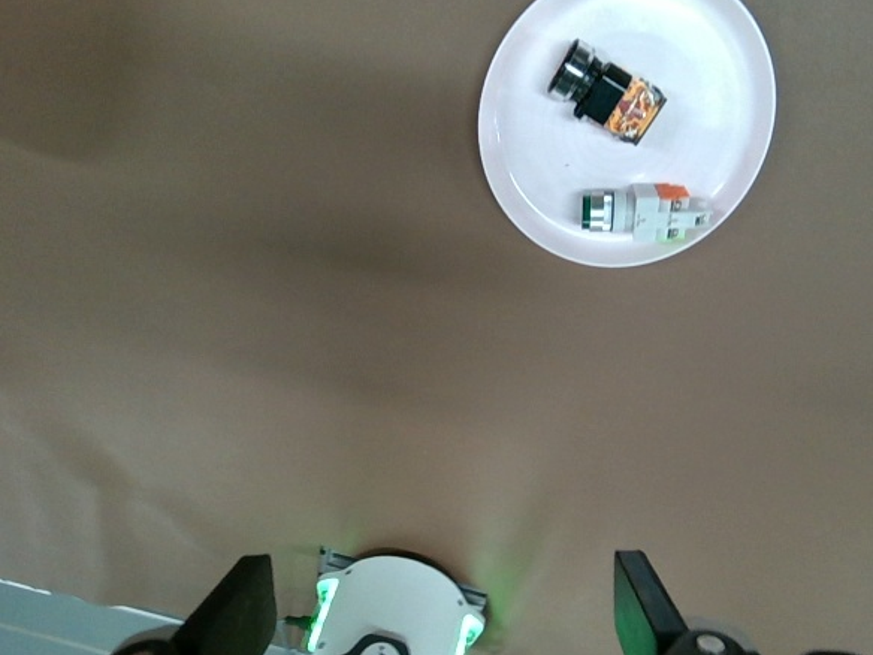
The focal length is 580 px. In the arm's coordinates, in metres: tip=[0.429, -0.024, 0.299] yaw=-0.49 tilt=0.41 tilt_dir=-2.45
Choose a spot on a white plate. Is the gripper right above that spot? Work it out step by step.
White plate: at (725, 74)
Where the gripper would land: (528, 240)
Error right in the picture: about 0.119 m
Error up in the picture: about 0.112 m
Picture right, in the arm's axes = (cos(yaw), sin(yaw)) = (cos(-0.49), sin(-0.49)) = (0.882, -0.471)
Picture up, in the arm's axes = (-sin(yaw), cos(yaw)) = (0.471, 0.882)
Move = error right * picture right + error up * picture up = 0.119 * (0.882, -0.471) + 0.112 * (0.471, 0.882) = (0.158, 0.043) m
Target = tip + move = (0.429, -0.024) + (0.158, 0.043) = (0.587, 0.019) m
Distance to move = sqrt(0.158^2 + 0.043^2) = 0.164 m
Lined up (within 0.02 m)? 0.164 >= 0.02, so no
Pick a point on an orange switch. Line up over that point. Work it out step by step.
Orange switch: at (612, 93)
Where the gripper would land: (528, 240)
Error right in the picture: about 0.050 m
Error up in the picture: about 0.102 m
Picture right, in the arm's axes = (cos(yaw), sin(yaw)) = (cos(-0.49), sin(-0.49)) = (0.882, -0.471)
Picture up, in the arm's axes = (-sin(yaw), cos(yaw)) = (0.471, 0.882)
Move = error right * picture right + error up * picture up = 0.050 * (0.882, -0.471) + 0.102 * (0.471, 0.882) = (0.092, 0.066) m
Target = tip + move = (0.429, -0.024) + (0.092, 0.066) = (0.521, 0.042) m
Distance to move = sqrt(0.092^2 + 0.066^2) = 0.113 m
Lined up to begin with (within 0.02 m)? 0.113 >= 0.02, so no
